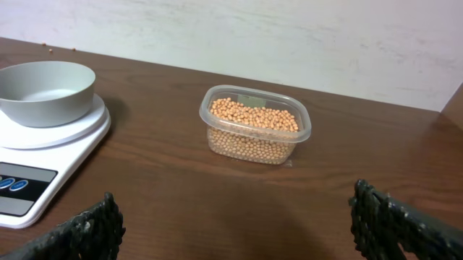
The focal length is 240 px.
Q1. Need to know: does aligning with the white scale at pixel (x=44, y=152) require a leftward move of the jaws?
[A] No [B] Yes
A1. [B] Yes

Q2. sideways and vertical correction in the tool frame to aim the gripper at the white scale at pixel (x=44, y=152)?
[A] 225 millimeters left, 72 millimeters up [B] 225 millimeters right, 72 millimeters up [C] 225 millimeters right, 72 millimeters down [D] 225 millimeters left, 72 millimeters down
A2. [D] 225 millimeters left, 72 millimeters down

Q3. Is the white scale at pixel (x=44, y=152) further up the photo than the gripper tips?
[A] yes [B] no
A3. [A] yes

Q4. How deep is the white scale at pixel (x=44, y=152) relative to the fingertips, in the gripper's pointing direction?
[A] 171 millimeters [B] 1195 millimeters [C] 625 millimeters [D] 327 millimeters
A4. [A] 171 millimeters

